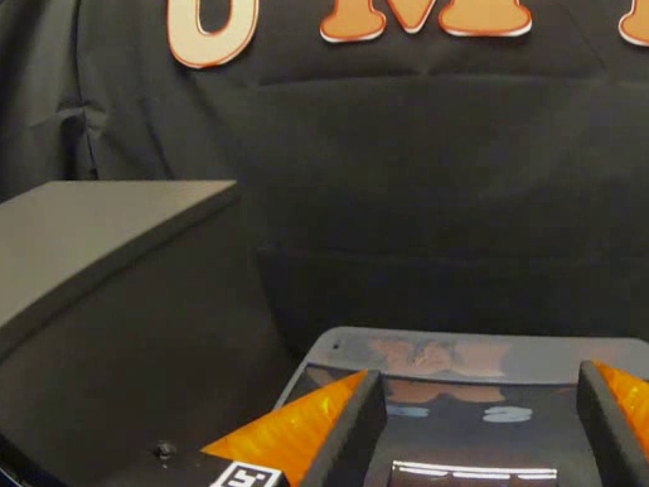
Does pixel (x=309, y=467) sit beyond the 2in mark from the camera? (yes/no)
yes
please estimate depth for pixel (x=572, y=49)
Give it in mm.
497mm
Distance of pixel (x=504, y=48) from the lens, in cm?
54.0cm
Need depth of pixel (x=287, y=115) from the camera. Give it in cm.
75.4cm
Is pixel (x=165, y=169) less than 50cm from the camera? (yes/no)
no
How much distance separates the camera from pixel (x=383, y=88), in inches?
25.7in
